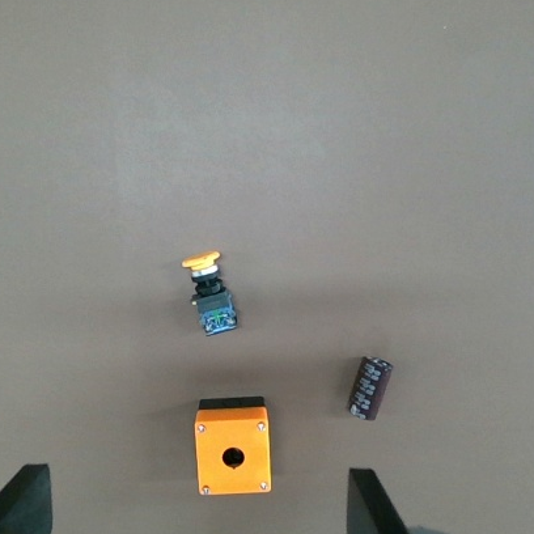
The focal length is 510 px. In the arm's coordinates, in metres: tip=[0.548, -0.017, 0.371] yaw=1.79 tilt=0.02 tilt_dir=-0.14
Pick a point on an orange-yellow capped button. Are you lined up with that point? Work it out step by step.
Orange-yellow capped button: pixel (210, 296)
Where the gripper would land: (225, 309)
Offset right in the picture: about -0.014 m
Offset up in the picture: about 0.013 m
Picture right, in the arm's axes = (cos(yaw), sin(yaw)) = (cos(1.79), sin(1.79)) = (-0.217, 0.976)
Picture up, in the arm's axes = (-sin(yaw), cos(yaw)) = (-0.976, -0.217)
Move = offset right * picture right + offset up * picture up = -0.014 * (-0.217, 0.976) + 0.013 * (-0.976, -0.217) = (-0.010, -0.016) m
New position = tip + move = (0.548, -0.017) + (-0.010, -0.016) = (0.538, -0.033) m
Length of the move = sqrt((-0.010)^2 + (-0.016)^2) = 0.019 m
Lined up (within 0.02 m)? 0.019 < 0.02, so yes
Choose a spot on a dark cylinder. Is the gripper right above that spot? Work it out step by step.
Dark cylinder: pixel (372, 388)
Where the gripper would land: (225, 309)
Offset right in the picture: about 0.150 m
Offset up in the picture: about -0.085 m
Picture right, in the arm's axes = (cos(yaw), sin(yaw)) = (cos(1.79), sin(1.79)) = (-0.217, 0.976)
Picture up, in the arm's axes = (-sin(yaw), cos(yaw)) = (-0.976, -0.217)
Move = offset right * picture right + offset up * picture up = 0.150 * (-0.217, 0.976) + (-0.085) * (-0.976, -0.217) = (0.050, 0.165) m
New position = tip + move = (0.548, -0.017) + (0.050, 0.165) = (0.598, 0.148) m
Length of the move = sqrt(0.050^2 + 0.165^2) = 0.172 m
Lined up (within 0.02 m)? 0.172 >= 0.02, so no
